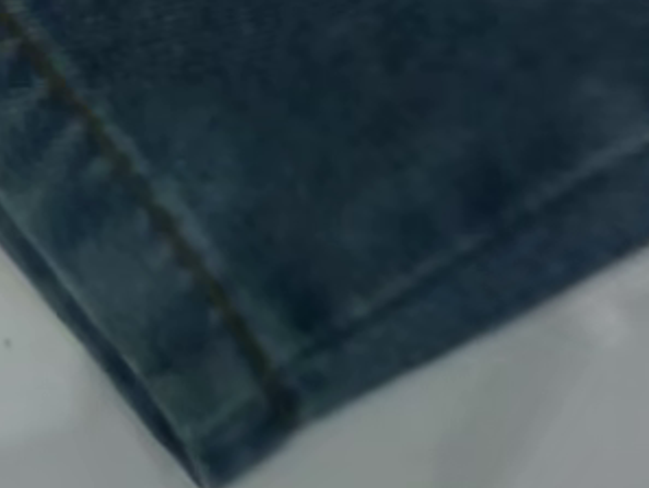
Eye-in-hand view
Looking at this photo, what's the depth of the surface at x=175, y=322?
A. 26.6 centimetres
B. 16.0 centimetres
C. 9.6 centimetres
B
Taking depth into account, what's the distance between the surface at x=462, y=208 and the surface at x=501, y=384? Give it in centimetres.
2.2 centimetres
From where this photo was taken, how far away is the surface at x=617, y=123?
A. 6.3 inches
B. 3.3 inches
A
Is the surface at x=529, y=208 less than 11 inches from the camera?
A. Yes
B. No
A
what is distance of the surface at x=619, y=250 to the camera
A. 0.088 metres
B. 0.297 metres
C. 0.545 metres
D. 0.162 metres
D
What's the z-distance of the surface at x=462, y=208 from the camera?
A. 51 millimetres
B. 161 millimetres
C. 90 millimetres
B
